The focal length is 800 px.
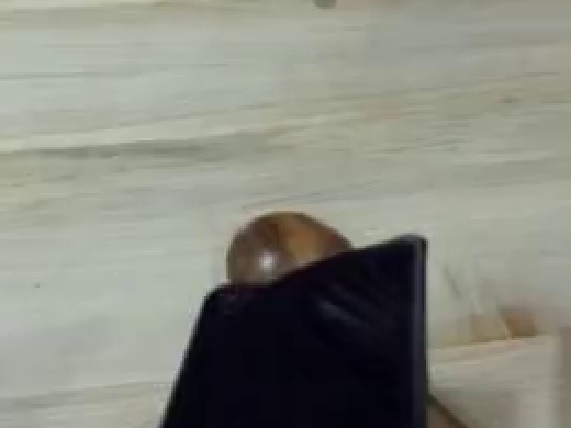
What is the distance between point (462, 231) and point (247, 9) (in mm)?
195

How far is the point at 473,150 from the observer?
47.5 centimetres

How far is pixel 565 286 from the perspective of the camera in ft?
1.471

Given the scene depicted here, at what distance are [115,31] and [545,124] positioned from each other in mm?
270

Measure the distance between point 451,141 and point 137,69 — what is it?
0.638ft

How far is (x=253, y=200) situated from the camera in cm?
47.5

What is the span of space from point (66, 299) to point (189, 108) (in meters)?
0.128

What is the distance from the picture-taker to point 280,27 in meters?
0.507

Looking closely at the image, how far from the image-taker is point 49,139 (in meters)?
0.494

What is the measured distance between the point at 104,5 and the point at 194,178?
0.128 m

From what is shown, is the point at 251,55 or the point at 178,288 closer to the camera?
the point at 178,288

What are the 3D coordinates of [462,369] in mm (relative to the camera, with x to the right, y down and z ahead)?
(99, 87, 440)

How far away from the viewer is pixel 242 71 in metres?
0.500

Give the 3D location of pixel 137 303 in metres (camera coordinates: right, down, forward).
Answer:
(-0.079, 0.049, 0.463)

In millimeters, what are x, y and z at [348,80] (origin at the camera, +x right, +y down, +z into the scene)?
(39, -83, 494)

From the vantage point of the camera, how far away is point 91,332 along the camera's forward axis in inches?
18.11

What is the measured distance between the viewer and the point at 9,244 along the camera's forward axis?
1.566 ft

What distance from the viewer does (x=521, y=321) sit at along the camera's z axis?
44.5 centimetres

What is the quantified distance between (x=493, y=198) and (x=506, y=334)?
0.267ft
